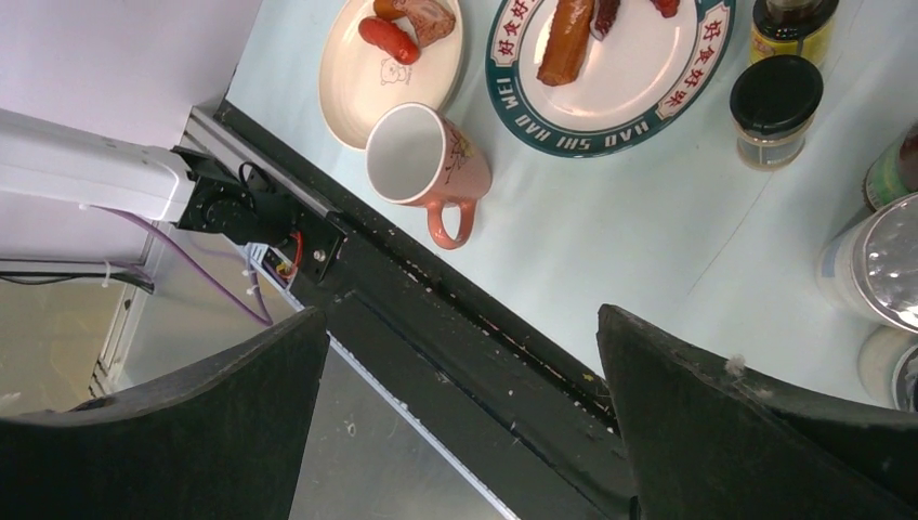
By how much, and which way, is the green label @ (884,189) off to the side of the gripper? right: 0.231 meters
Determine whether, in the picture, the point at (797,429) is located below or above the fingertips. below
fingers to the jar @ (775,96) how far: roughly 0.213 meters
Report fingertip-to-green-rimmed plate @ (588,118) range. roughly 0.298 meters
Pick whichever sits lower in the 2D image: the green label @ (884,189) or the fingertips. the fingertips
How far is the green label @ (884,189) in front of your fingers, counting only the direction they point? roughly 0.109 meters
